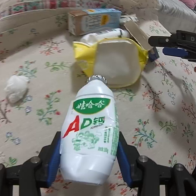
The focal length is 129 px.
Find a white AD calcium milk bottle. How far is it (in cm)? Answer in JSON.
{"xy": [92, 137], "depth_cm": 10.2}
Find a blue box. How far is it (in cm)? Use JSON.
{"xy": [138, 34], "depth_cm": 22.1}
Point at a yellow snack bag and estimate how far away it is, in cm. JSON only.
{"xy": [115, 63], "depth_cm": 17.1}
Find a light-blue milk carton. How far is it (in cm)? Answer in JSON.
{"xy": [94, 20], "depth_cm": 22.4}
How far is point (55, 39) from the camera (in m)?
0.235
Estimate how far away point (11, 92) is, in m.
0.155
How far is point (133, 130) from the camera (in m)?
0.176
